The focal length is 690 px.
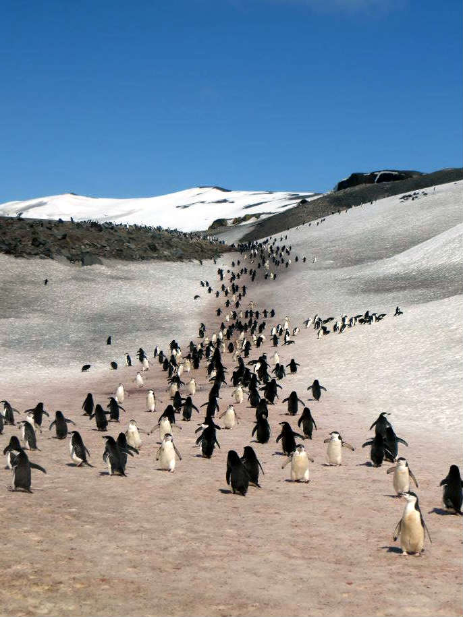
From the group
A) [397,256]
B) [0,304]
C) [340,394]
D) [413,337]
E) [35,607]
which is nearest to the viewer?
[35,607]

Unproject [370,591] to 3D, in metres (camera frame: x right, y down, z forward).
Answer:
(1.83, 3.73, 9.06)

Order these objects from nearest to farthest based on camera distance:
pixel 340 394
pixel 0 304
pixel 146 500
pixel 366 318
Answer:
pixel 146 500, pixel 340 394, pixel 366 318, pixel 0 304

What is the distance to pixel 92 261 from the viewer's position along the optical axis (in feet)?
196

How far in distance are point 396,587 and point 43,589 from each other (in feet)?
15.1

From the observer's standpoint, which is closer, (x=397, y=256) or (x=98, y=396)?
(x=98, y=396)

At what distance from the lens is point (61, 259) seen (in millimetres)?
59281

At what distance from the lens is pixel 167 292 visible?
5566 cm

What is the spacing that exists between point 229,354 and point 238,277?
23.7m

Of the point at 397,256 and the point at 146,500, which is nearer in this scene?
the point at 146,500

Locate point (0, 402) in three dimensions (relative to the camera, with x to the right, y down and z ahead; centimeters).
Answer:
(-784, 318, 2333)

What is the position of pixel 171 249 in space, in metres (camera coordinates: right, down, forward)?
(-6.15, -6.05, 70.81)

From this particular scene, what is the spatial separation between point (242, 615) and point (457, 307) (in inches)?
1160

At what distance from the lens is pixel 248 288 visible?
6031cm

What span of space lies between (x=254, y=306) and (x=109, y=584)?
44127 millimetres

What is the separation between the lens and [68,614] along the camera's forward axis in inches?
317

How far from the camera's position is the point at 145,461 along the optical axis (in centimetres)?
1675

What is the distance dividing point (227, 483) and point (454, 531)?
184 inches

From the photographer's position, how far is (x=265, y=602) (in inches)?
339

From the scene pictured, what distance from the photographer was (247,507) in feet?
42.7

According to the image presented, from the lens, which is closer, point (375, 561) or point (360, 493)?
point (375, 561)

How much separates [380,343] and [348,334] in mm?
3459

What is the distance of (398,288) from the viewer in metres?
50.8
